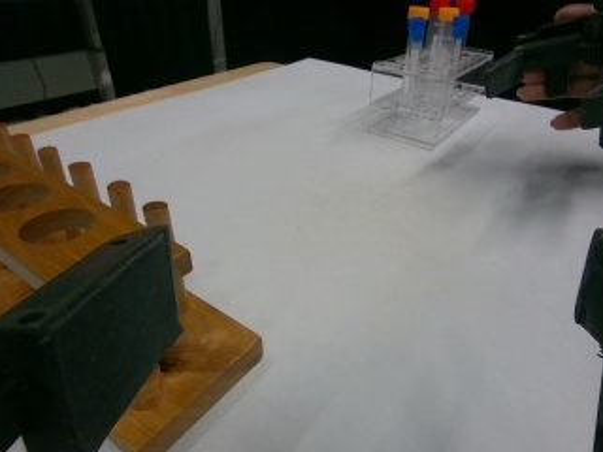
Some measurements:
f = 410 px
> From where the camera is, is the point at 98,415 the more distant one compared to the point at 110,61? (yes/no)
No.
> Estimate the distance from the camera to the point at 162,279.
8.6 centimeters.
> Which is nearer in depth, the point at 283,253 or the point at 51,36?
The point at 283,253.
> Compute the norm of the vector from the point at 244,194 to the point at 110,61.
229.6 centimeters.
